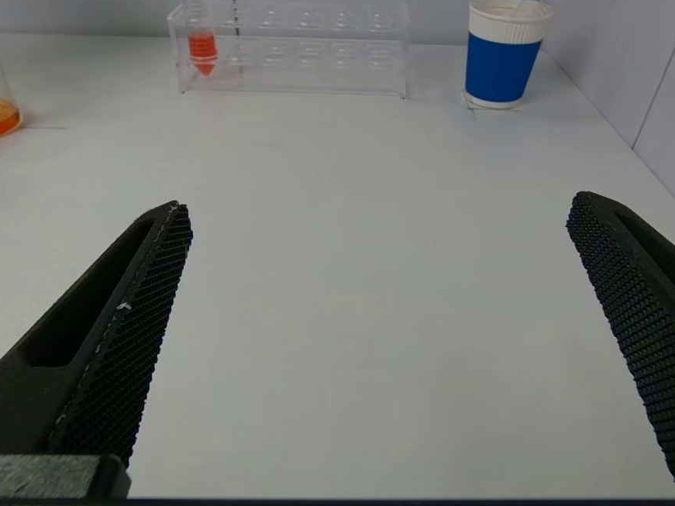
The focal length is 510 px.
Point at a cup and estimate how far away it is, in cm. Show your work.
Location: (504, 34)
Edges: (468, 50), (536, 54)
Span in the image = sqrt((536 - 468)^2 + (54 - 50)^2) = 68 px
Real span ≈ 6.3 cm
Depth = focal length * real span / span in the image = 510 * 6.3 / 68 = 47.2 cm
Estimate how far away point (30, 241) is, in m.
0.333
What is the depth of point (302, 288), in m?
0.304
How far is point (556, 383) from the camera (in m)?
0.254
